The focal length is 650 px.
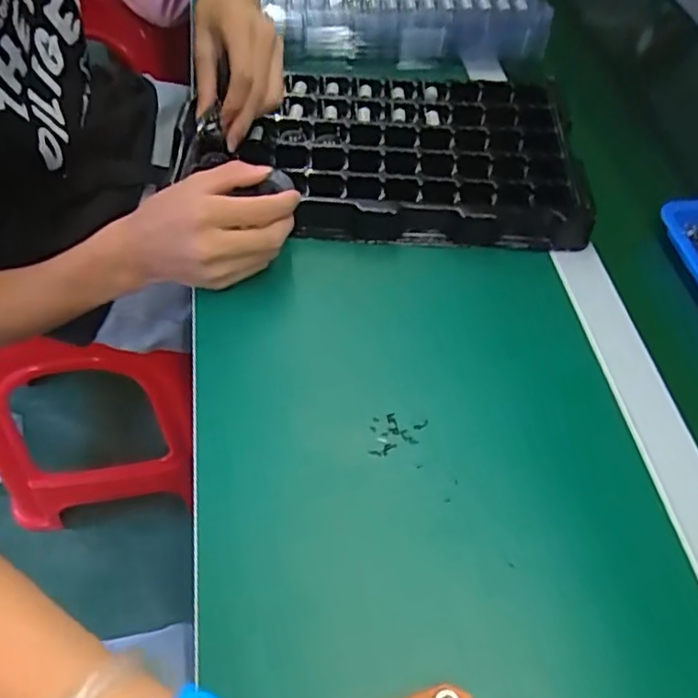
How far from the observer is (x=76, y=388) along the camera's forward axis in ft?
3.882

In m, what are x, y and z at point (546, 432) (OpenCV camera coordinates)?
(0.135, 0.057, 0.443)

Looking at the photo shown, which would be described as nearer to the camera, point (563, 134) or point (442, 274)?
point (442, 274)

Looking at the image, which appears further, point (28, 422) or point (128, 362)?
point (28, 422)

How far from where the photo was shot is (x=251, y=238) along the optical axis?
1.539 feet

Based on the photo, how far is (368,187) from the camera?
548 millimetres

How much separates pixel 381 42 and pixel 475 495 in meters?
0.494

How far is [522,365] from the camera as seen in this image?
0.481 m

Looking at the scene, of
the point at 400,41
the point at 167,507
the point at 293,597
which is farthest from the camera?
the point at 167,507

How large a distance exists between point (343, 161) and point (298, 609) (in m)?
0.367

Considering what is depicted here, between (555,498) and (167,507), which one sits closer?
(555,498)

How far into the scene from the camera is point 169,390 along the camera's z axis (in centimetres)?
87.2

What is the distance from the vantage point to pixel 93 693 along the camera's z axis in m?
0.263

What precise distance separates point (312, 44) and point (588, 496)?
514 millimetres

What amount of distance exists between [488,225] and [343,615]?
322 millimetres

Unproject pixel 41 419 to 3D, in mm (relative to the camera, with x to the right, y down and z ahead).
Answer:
(-569, 130, 1196)

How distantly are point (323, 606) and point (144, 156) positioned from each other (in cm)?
54.6

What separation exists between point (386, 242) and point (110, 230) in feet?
0.714

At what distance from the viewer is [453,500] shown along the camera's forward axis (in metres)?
0.415

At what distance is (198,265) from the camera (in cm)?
47.0

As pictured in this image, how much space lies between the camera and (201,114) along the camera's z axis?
0.552m

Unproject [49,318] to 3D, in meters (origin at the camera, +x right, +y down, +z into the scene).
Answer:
(-0.255, -0.026, 0.549)

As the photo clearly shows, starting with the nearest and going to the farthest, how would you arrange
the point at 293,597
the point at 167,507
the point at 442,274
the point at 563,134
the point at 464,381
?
the point at 293,597
the point at 464,381
the point at 442,274
the point at 563,134
the point at 167,507
